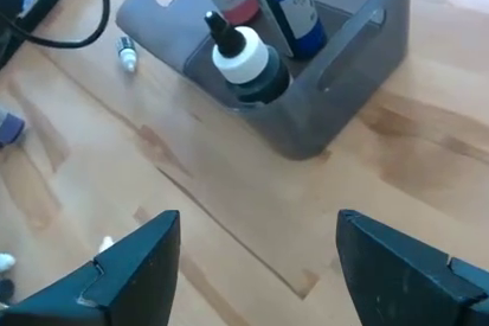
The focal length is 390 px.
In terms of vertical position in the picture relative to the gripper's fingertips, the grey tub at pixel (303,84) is further up.
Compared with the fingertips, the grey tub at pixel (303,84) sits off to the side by 2.7 centimetres right.
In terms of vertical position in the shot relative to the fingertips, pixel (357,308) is further down.
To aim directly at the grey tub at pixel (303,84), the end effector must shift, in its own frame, up.
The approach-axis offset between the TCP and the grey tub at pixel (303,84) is 10.8 centimetres.
